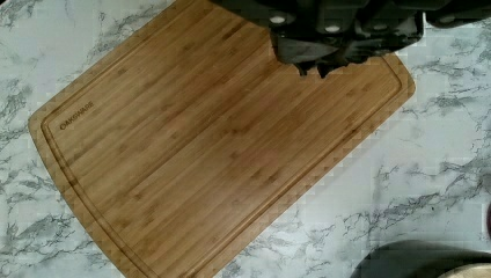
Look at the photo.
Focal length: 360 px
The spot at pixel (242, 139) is 0.6 inches above the work surface.
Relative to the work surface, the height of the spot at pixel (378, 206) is 0.0 inches.
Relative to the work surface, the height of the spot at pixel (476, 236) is 0.0 inches.
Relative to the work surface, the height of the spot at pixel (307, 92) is 0.7 inches.
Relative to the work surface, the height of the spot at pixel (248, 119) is 0.6 inches.
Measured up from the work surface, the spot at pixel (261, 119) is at 0.6 inches.
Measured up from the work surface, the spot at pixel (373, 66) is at 0.8 inches.
